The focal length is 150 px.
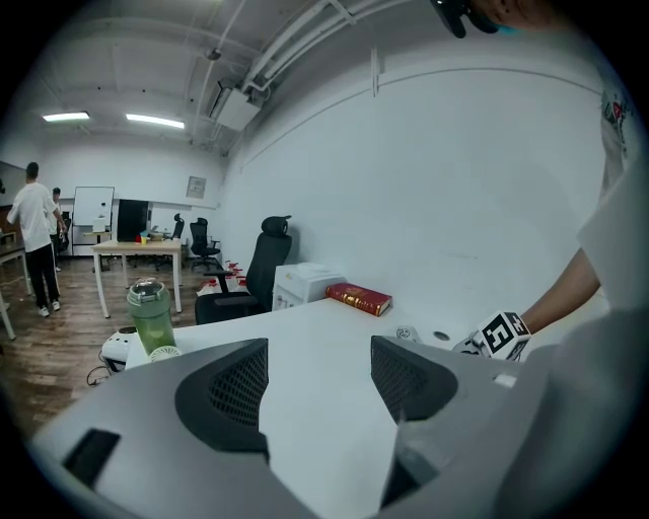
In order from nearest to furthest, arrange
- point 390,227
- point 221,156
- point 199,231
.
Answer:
point 390,227 < point 199,231 < point 221,156

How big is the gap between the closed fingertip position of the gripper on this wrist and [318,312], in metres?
0.477

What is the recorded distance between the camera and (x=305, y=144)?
1.181 meters

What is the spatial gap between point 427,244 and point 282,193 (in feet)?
4.343

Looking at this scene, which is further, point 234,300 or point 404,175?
point 234,300

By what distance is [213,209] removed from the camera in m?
3.736

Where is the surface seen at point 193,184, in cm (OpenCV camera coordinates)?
(-351.1, -207.8, 313.8)

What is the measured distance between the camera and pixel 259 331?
38.8cm

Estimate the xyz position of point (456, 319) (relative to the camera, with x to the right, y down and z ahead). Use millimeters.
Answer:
(563, 245, 509)

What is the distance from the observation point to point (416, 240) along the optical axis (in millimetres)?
638

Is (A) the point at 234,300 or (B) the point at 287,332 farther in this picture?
(A) the point at 234,300

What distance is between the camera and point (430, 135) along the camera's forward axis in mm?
539

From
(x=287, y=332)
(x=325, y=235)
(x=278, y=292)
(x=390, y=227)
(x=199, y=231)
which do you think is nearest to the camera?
(x=287, y=332)

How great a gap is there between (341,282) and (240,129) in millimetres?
3398

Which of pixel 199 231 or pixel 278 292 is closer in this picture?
pixel 278 292

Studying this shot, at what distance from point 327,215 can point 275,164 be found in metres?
1.122

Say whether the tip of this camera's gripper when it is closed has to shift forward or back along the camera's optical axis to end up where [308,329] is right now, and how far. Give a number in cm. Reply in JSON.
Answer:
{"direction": "forward", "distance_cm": 33.5}

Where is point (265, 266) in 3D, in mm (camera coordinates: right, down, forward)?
(-447, 31, 1130)

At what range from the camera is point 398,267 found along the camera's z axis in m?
0.698

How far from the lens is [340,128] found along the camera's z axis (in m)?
0.918

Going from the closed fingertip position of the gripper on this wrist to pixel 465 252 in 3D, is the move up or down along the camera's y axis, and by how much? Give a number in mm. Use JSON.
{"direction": "up", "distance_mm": 91}

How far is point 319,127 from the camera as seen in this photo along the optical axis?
106.0cm

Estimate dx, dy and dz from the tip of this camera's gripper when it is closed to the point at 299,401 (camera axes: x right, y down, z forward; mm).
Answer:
(-50, 190, 100)

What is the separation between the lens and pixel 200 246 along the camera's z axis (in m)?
2.994

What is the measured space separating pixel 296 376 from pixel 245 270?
2.106 m

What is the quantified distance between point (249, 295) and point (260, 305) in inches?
10.64

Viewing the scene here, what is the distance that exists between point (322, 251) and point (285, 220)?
37.9 cm
